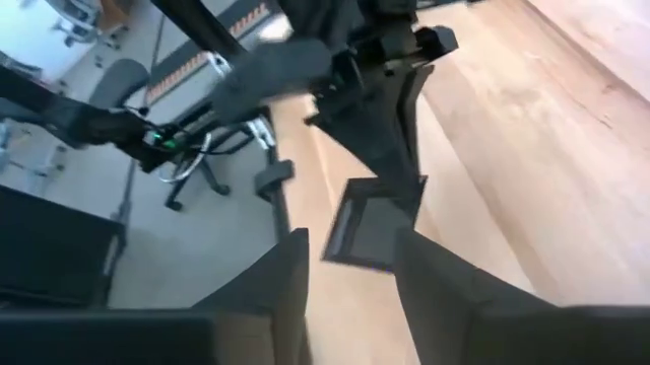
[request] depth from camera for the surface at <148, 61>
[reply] 3.247 meters
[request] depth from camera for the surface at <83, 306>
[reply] 1.714 meters
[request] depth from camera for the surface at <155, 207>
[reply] 2.010 meters
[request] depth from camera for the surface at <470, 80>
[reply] 0.341 meters
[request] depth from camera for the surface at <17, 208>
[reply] 1.640 meters
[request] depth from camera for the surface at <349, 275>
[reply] 0.316 meters
